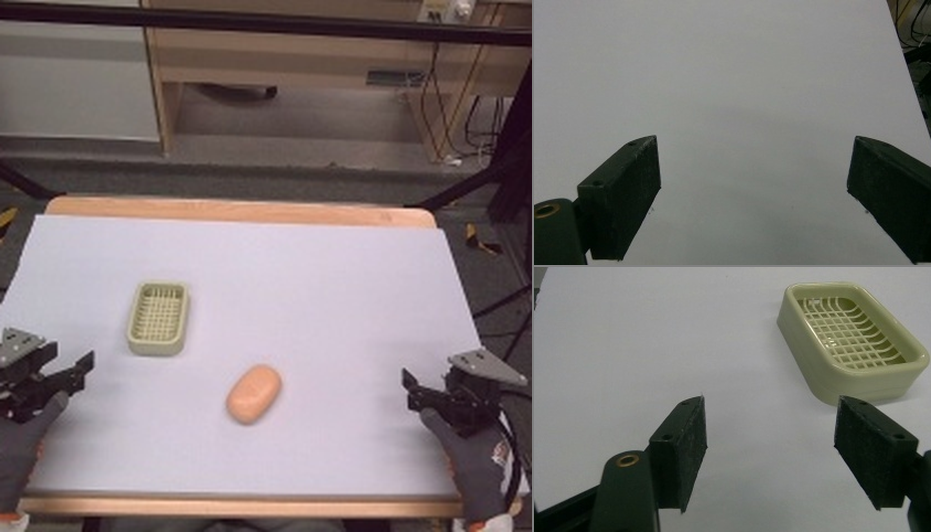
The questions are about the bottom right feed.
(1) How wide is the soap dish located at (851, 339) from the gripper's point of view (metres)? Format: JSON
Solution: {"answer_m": 0.130}
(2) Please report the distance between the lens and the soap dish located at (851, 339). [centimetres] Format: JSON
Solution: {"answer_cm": 20.5}
